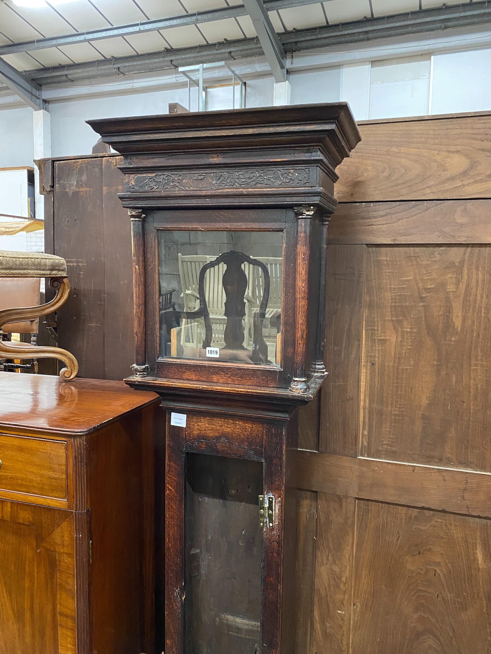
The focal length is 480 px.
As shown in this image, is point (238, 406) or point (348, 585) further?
point (348, 585)

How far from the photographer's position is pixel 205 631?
1269 millimetres

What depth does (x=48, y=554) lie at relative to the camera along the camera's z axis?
3.89 ft

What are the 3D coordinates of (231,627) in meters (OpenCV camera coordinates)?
(-0.04, 0.79, 1.26)

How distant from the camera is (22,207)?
4947mm

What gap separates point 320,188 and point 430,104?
3063mm

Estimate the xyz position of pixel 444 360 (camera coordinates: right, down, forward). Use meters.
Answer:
(0.52, 0.09, 1.25)

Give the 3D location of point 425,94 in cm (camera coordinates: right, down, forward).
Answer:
(129, -166, 344)

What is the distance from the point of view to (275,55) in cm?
349

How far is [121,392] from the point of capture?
143cm

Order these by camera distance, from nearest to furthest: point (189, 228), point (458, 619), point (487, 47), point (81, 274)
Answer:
1. point (189, 228)
2. point (458, 619)
3. point (81, 274)
4. point (487, 47)

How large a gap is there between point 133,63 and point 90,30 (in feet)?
1.42

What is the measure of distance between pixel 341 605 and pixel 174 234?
3.69 feet

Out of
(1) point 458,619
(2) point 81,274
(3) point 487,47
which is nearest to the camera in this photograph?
(1) point 458,619

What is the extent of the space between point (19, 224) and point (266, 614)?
3.27 meters

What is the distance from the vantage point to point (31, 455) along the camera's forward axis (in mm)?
1159

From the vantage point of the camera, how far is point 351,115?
3.06 ft

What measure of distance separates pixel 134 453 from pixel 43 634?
487mm

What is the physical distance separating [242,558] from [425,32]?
359cm

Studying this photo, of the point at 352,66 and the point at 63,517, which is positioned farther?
the point at 352,66

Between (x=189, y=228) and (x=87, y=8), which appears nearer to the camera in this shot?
(x=189, y=228)

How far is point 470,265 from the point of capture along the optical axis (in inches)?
47.8

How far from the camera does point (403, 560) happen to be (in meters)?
1.31
